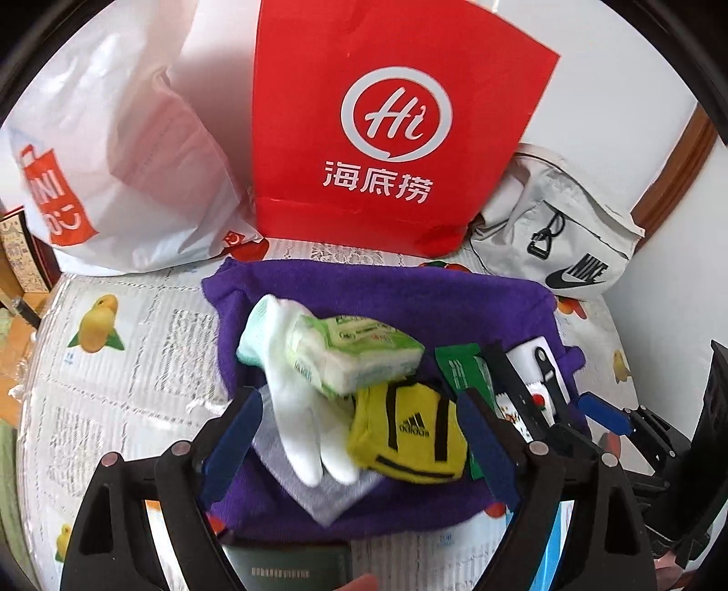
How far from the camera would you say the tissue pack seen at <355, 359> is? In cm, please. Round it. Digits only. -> 15
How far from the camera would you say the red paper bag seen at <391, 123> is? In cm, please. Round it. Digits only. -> 18
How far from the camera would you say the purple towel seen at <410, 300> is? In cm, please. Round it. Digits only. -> 26
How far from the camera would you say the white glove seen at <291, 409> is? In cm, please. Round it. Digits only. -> 15
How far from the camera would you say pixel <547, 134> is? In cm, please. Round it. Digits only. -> 27
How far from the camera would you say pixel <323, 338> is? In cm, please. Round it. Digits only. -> 15
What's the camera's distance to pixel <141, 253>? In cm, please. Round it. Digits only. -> 19
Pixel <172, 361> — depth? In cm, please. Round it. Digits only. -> 19
